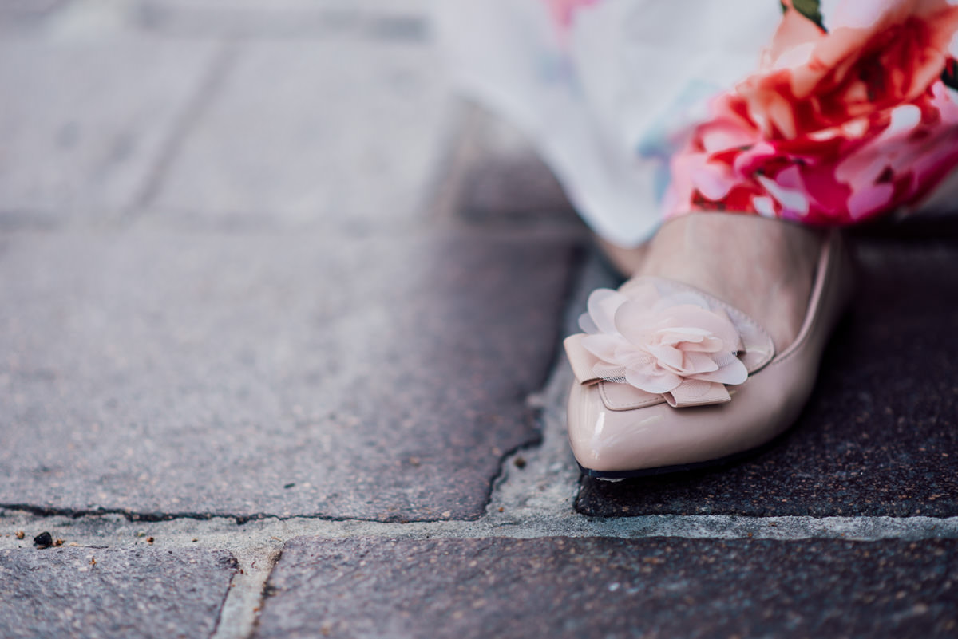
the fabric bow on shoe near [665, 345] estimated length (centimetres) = 7.9
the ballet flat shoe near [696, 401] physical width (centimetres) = 7.5
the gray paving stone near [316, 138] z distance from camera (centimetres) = 77.1
